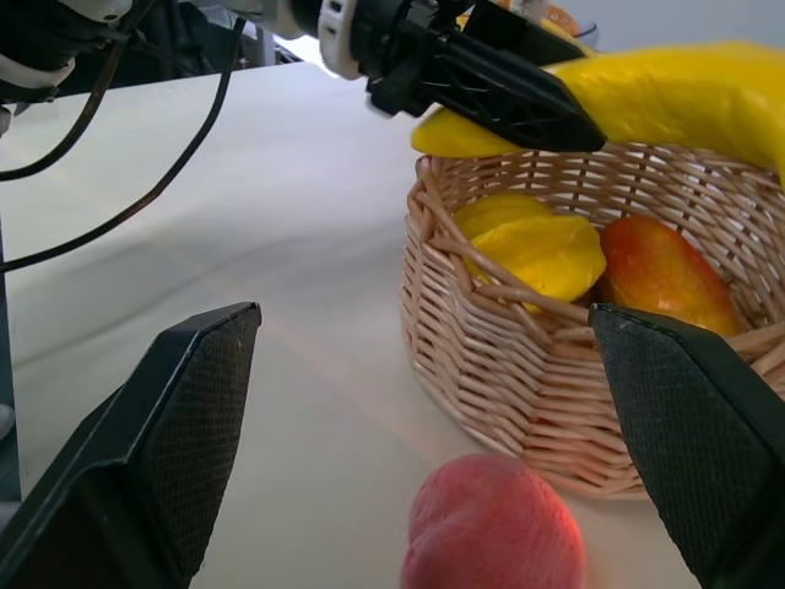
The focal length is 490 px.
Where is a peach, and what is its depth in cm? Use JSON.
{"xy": [491, 528], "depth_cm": 15.5}
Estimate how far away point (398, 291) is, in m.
0.32
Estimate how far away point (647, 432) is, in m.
0.08
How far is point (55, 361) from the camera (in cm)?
26.8
